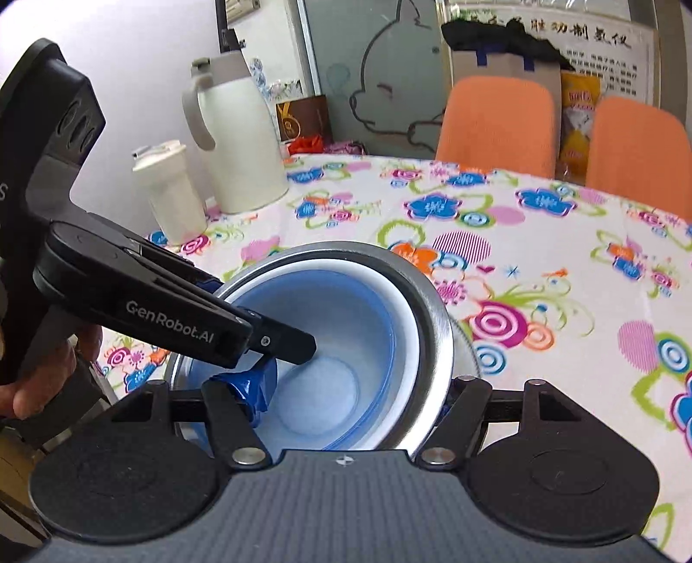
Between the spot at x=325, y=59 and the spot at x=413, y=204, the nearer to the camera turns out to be the spot at x=413, y=204.
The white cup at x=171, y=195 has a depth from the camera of thirty-nine centimetres.
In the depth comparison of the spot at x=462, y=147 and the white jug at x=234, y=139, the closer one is the white jug at x=234, y=139.
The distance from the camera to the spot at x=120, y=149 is fifty-two centimetres.
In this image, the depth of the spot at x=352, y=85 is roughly one hundred fifty centimetres.
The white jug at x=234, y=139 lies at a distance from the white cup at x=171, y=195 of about twelve centimetres.
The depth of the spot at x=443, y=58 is one hundred fifteen centimetres.
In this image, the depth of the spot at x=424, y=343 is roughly eleven centimetres.
